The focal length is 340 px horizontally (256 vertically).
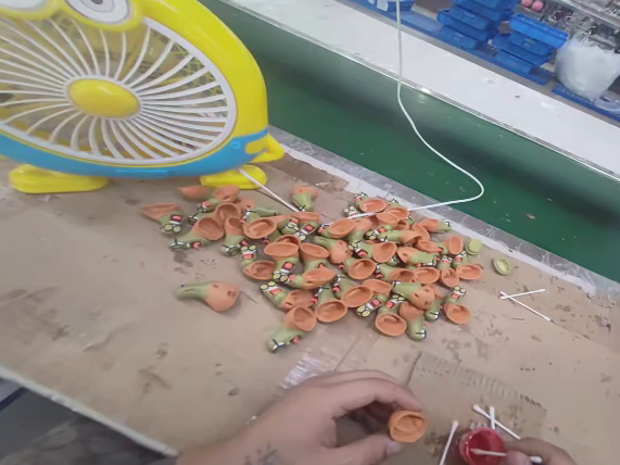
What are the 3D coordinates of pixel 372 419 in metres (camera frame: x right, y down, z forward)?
(0.055, 0.207, 0.298)

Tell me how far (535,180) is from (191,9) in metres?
0.59

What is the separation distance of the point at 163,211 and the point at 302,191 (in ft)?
0.48

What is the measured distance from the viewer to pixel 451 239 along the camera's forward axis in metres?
0.42

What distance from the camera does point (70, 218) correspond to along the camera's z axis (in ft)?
1.51

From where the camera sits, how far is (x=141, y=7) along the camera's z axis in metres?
0.28

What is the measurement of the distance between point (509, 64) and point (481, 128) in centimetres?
295.5

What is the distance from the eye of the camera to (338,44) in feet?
2.75

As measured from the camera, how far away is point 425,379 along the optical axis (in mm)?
332

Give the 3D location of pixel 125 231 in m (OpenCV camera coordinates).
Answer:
(-0.178, -0.004, 0.447)

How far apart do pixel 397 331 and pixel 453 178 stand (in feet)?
1.17

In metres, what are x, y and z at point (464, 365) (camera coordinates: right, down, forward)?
(0.162, 0.189, 0.342)

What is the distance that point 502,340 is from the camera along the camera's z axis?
0.36 meters

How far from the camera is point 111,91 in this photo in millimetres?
339

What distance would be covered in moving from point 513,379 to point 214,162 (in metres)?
0.45

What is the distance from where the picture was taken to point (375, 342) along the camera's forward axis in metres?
0.36

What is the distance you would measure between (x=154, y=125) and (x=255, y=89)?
0.340 feet

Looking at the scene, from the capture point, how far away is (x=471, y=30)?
8.456 ft
